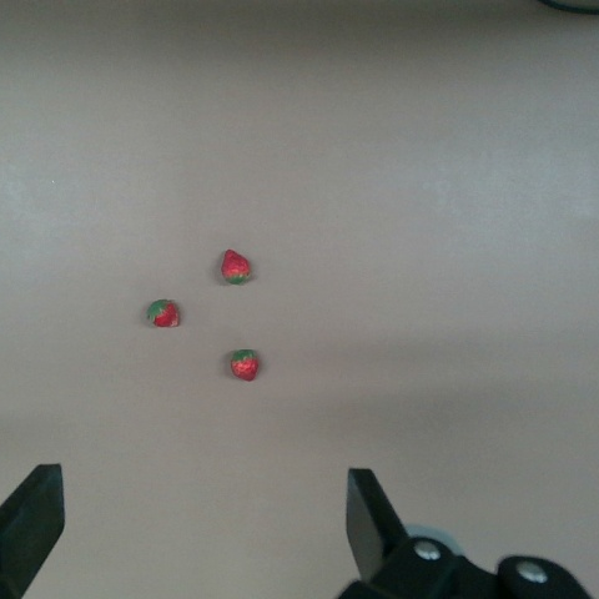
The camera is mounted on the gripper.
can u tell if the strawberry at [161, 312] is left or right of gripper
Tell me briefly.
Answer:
Left, no doubt.
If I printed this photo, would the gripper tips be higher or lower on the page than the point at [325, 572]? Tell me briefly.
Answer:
In the photo, the gripper tips appear higher than the point at [325, 572].
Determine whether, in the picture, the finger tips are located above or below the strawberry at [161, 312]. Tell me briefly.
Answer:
In the picture, the finger tips are below the strawberry at [161, 312].
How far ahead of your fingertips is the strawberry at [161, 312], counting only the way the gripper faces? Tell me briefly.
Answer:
14.9 in ahead.
